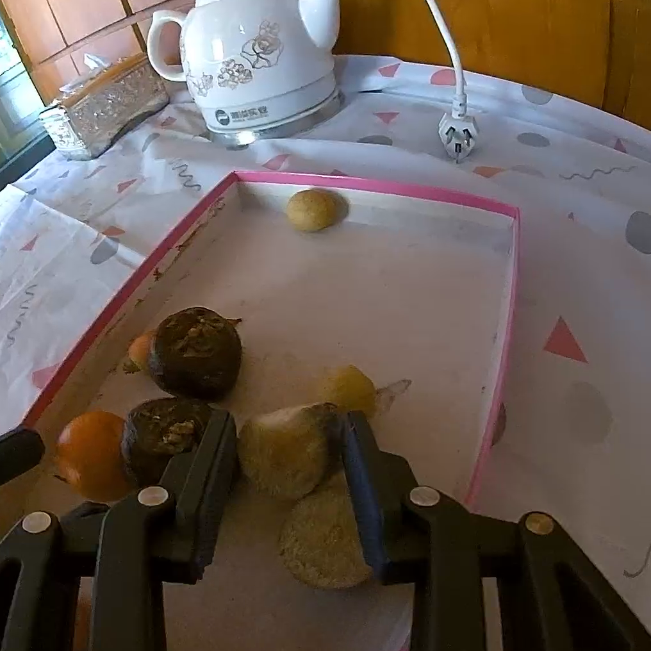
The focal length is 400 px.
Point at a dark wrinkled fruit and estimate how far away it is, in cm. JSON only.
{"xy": [194, 350], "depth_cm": 16.3}
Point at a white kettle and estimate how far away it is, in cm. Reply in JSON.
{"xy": [258, 66], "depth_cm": 29.4}
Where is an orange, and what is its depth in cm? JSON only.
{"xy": [91, 466], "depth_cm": 13.4}
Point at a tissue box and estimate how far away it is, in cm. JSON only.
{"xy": [98, 109], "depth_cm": 44.8}
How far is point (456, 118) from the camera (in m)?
0.256
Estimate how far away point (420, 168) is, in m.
0.236
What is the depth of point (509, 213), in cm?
17.5
